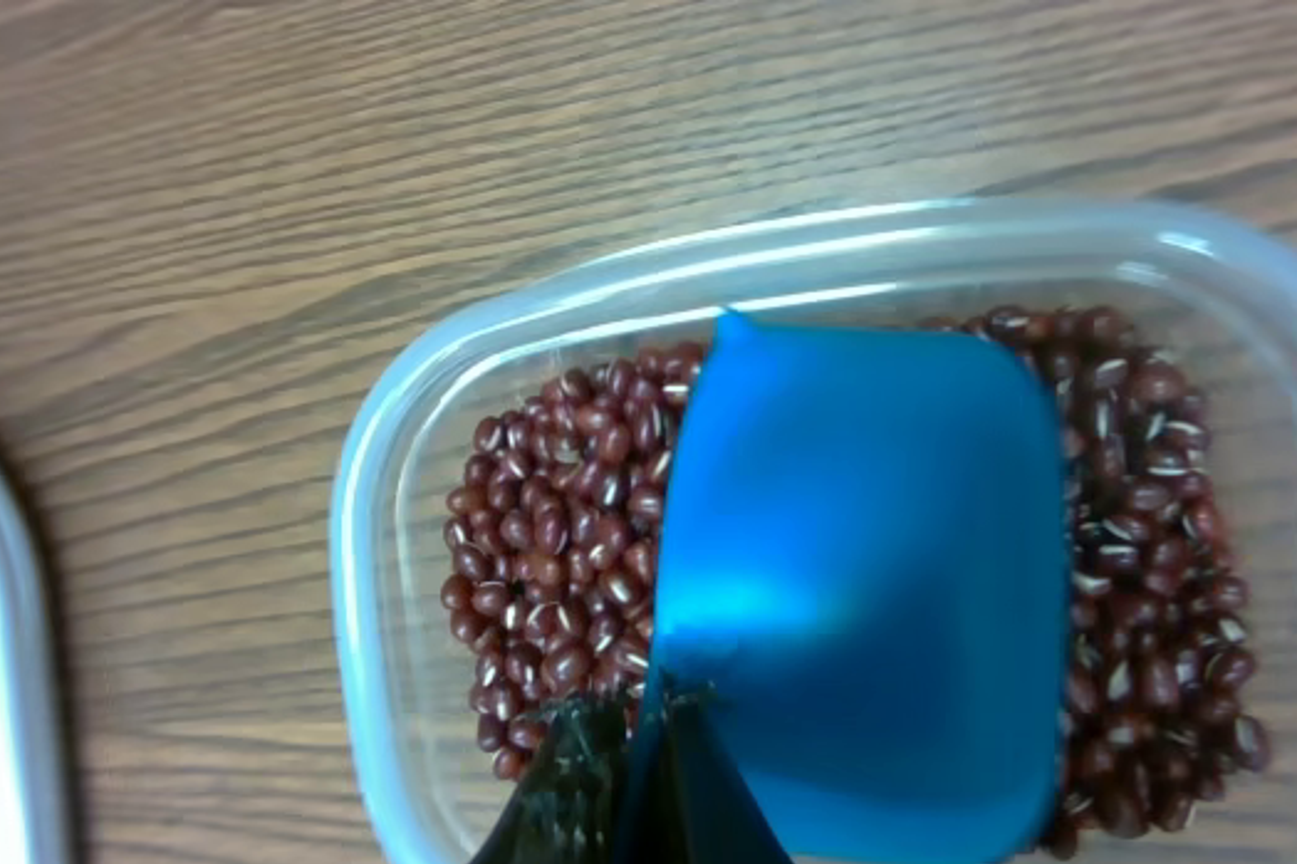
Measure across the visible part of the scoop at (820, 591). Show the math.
Actual span ~ 5.3 cm
Edges: (660, 578), (1065, 611)
Apparent span = sqrt((1065 - 660)**2 + (611 - 578)**2) = 406 px
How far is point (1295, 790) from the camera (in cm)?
16.8
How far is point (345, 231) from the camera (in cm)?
21.6
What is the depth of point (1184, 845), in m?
0.173
